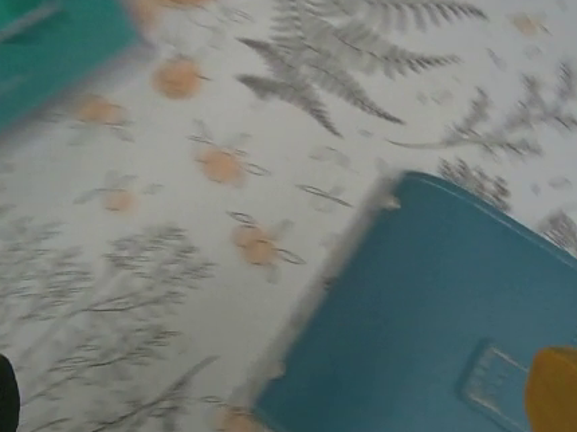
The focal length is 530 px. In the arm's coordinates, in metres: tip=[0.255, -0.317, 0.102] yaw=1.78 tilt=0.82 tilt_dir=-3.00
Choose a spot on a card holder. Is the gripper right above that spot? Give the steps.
Card holder: at (439, 344)
Where the gripper would land: (252, 383)
Offset right in the picture ~ 0.062 m
Offset up in the picture ~ 0.011 m
Picture right, in the arm's axes = (cos(yaw), sin(yaw)) = (cos(1.78), sin(1.78)) = (-0.208, 0.978)
Picture up, in the arm's axes = (-sin(yaw), cos(yaw)) = (-0.978, -0.208)
Move = offset right * picture right + offset up * picture up = 0.062 * (-0.208, 0.978) + 0.011 * (-0.978, -0.208) = (-0.024, 0.058) m
Target = tip + move = (0.255, -0.317) + (-0.024, 0.058) = (0.231, -0.259) m
Length of the move = sqrt((-0.024)**2 + 0.058**2) = 0.063 m
Lined up (within 0.02 m)? 0.063 >= 0.02, so no
